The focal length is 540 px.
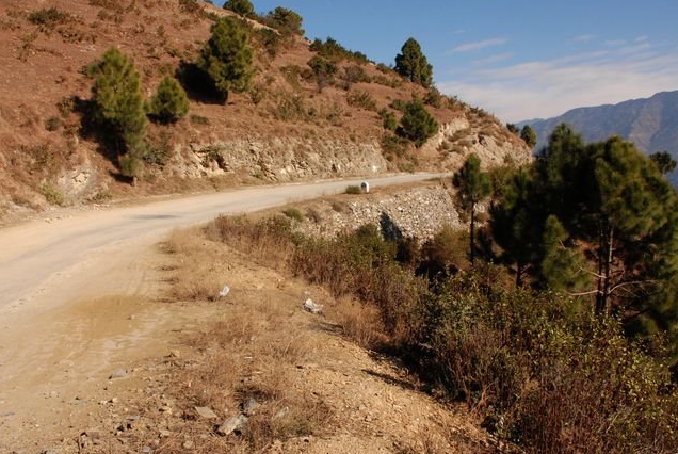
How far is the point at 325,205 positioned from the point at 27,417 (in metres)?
16.9

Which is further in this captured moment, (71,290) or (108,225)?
(108,225)

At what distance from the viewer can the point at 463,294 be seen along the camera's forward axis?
22.8 ft

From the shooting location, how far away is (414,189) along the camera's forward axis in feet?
92.5

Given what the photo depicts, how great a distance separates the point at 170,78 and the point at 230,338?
21.1 meters

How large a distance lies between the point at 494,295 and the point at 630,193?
304 inches

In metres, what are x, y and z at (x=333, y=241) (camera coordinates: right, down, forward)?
(-0.17, 0.42, 15.43)

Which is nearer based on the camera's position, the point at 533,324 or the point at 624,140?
the point at 533,324

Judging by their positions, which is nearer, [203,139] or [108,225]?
[108,225]

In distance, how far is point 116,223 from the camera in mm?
14674

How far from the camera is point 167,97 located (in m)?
23.9

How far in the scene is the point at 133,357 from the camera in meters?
5.72

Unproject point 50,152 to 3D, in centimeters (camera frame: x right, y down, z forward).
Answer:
(-981, -251, 1839)

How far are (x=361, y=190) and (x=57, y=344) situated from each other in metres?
19.7

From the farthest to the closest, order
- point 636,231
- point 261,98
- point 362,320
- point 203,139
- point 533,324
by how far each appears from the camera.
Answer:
point 261,98 → point 203,139 → point 636,231 → point 362,320 → point 533,324

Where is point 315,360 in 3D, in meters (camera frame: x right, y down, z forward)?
(-0.26, 1.46, 5.81)

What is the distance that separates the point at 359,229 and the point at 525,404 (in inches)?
668

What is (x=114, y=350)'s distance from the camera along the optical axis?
5951 millimetres

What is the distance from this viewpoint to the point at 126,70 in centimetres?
2179

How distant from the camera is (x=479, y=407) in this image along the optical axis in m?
5.07

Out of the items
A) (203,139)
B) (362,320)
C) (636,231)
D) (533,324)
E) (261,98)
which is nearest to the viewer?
(533,324)

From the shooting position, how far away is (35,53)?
25066mm

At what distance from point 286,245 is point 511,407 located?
810cm
